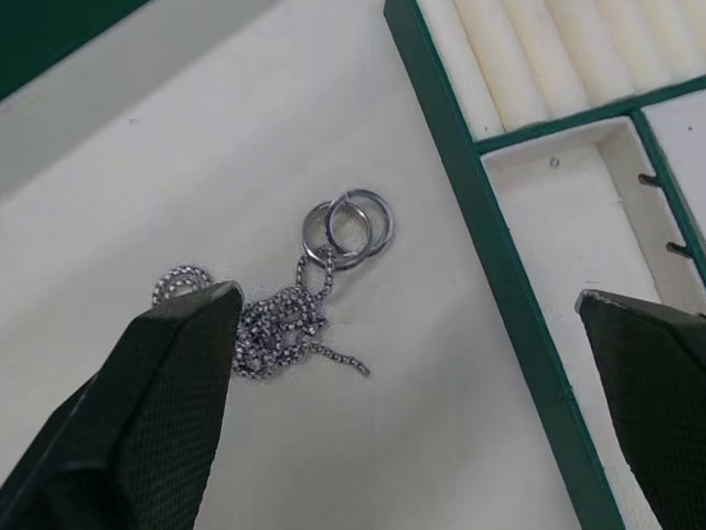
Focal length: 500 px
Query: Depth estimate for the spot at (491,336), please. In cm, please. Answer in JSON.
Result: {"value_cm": 15.2}
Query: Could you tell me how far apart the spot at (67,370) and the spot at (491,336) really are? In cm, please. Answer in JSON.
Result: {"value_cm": 12.4}
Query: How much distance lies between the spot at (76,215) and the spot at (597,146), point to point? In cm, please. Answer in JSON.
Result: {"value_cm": 16.9}
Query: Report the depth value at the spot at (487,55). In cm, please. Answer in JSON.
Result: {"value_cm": 15.7}
